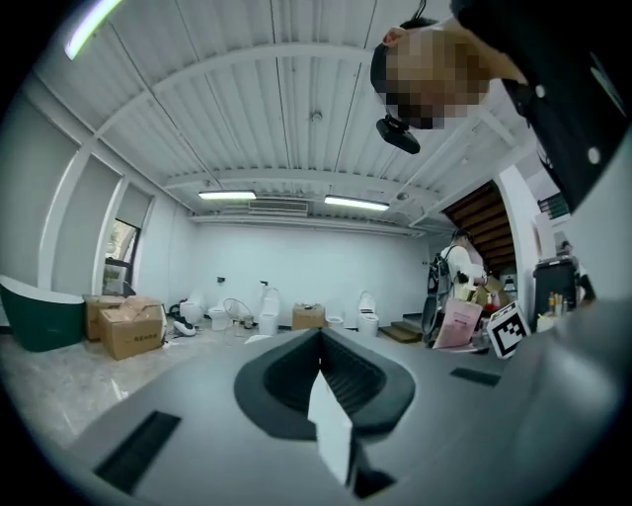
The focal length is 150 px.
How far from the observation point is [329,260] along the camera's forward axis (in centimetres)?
359.0

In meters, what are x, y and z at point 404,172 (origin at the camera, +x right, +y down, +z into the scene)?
(1.386, -1.309, 2.012)

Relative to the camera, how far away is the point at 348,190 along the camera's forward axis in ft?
8.68

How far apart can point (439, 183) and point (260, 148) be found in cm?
299.6

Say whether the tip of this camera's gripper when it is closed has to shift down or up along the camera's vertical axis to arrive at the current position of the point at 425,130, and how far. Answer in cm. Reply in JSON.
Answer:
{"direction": "up", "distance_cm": 151.7}

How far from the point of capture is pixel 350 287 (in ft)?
11.50

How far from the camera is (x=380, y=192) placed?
258.1cm

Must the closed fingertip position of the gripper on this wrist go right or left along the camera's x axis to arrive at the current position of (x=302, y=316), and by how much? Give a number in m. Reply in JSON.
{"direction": "left", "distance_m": 0.272}

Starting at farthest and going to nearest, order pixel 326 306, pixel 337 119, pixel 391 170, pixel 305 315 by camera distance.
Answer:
pixel 326 306 > pixel 305 315 > pixel 391 170 > pixel 337 119

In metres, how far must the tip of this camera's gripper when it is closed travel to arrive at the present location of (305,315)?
2.67

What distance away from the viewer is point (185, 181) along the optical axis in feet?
6.64

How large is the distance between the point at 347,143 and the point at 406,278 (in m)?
3.53

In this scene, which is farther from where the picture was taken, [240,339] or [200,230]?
[200,230]

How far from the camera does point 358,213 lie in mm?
3591

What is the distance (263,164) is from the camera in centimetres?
206.9

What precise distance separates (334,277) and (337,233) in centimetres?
109.5

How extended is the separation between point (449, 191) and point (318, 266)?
3.17 metres

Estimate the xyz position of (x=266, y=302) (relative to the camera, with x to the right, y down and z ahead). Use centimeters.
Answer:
(-110.7, 105.0, 305.1)

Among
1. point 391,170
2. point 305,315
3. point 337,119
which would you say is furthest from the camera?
point 305,315

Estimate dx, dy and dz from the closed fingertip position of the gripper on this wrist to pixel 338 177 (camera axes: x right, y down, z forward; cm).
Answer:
(31.8, -126.3, 206.9)

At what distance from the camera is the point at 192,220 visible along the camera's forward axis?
3.24 meters

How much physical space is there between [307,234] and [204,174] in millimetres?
2525

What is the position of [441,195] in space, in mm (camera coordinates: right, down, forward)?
(2394, -1142, 2274)

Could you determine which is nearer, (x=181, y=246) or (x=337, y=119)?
(x=337, y=119)

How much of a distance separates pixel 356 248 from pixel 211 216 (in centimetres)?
370.9

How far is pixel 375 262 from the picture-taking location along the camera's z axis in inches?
144.52

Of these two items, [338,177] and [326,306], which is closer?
[338,177]
